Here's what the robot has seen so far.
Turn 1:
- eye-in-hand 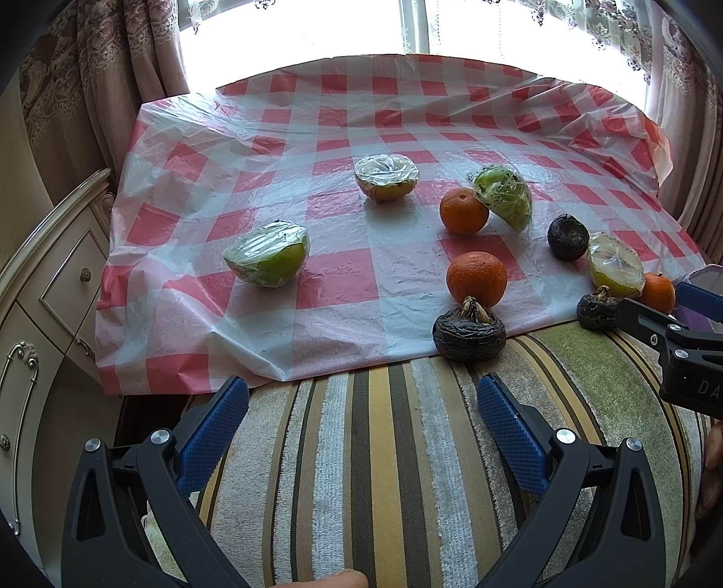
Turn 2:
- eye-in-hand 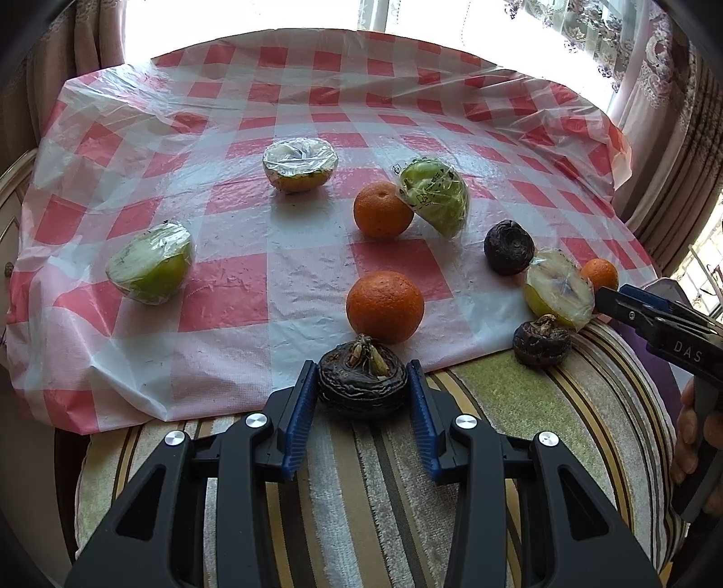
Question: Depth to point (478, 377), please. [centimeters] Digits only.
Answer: 13.4

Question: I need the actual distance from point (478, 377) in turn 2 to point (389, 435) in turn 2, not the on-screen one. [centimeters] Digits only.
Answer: 5.9

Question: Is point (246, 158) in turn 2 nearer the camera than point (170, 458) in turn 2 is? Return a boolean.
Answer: False

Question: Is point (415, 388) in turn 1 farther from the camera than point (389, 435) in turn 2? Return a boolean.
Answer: True

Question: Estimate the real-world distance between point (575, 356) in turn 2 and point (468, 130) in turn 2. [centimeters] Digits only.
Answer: 45.6

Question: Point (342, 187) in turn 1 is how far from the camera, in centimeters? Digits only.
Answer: 30.0

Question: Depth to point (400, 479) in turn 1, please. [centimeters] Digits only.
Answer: 9.3

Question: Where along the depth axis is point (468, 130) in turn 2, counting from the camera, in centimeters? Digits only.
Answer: 42.4

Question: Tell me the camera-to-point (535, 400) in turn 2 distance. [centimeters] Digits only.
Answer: 11.4

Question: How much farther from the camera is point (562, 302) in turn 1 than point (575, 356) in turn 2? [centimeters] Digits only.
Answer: 2.3

